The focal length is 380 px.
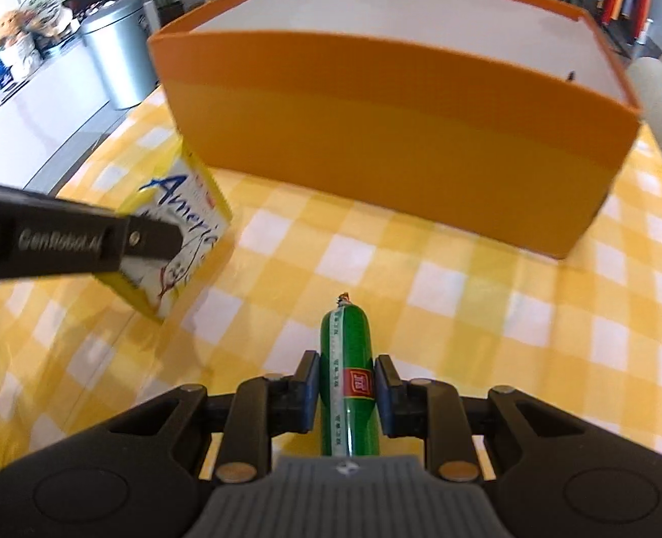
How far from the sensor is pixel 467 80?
6.00 inches

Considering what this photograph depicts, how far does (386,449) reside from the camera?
0.144 m

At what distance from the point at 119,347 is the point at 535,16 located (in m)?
0.417

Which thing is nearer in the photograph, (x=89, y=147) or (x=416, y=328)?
(x=416, y=328)

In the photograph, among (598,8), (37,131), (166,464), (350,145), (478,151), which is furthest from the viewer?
(598,8)

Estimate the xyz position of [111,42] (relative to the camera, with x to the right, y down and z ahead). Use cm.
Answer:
(-76.1, -77.1, 97.1)

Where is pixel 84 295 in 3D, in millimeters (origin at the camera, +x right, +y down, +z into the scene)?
(-169, 17, 220)

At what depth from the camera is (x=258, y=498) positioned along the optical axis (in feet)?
0.162

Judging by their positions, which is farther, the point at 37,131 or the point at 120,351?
the point at 37,131

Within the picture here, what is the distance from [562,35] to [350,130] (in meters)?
0.246

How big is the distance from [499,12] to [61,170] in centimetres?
132.0

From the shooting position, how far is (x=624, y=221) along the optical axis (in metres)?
0.225

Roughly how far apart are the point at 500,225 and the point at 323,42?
5.71 inches

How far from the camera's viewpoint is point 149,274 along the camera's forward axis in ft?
0.521

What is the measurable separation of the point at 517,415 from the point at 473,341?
0.118 metres

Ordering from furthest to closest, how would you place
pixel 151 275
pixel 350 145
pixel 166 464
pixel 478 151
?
pixel 350 145 → pixel 478 151 → pixel 151 275 → pixel 166 464

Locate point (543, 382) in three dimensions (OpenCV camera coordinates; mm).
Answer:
(109, 59, 168)

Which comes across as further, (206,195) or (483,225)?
(483,225)

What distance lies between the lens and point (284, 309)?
206 mm

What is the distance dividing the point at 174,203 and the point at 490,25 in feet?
1.040

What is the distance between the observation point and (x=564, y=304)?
0.192 metres

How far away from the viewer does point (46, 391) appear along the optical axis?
0.181m

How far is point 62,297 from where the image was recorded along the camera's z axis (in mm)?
220
